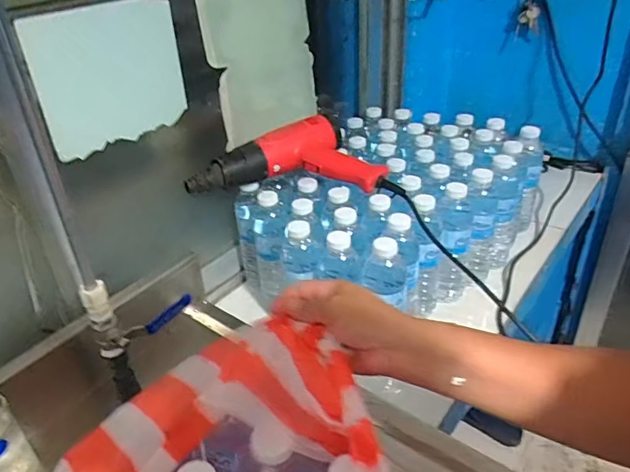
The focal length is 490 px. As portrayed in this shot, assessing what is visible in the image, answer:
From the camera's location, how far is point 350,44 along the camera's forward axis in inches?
46.24

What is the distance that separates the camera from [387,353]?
1.319 ft

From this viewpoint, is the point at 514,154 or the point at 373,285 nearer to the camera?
the point at 373,285

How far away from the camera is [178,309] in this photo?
0.580m

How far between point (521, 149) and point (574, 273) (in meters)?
0.637

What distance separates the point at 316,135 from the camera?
0.796 meters

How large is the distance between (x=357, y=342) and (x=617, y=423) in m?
0.190

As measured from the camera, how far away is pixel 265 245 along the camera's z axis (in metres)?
0.784

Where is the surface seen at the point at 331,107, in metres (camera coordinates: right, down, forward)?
(0.034, -0.275, 1.055)

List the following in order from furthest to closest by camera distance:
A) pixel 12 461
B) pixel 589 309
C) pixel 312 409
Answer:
pixel 589 309
pixel 12 461
pixel 312 409

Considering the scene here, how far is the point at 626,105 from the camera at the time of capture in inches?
43.69

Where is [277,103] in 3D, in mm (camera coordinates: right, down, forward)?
(-68, -237, 874)

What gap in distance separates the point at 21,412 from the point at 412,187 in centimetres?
64.3

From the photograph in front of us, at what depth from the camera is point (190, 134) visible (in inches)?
37.94

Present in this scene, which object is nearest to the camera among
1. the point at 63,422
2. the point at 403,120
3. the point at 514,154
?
the point at 63,422

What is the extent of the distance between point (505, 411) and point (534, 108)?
3.296 feet

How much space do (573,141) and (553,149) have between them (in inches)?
1.78

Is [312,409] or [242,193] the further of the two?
[242,193]

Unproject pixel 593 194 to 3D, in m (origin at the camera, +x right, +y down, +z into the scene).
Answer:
(0.637, -0.095, 1.171)

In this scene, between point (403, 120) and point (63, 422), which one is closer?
point (63, 422)

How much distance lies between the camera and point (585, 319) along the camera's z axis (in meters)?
1.464

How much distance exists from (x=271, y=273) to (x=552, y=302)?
0.931 metres

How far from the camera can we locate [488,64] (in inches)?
46.15
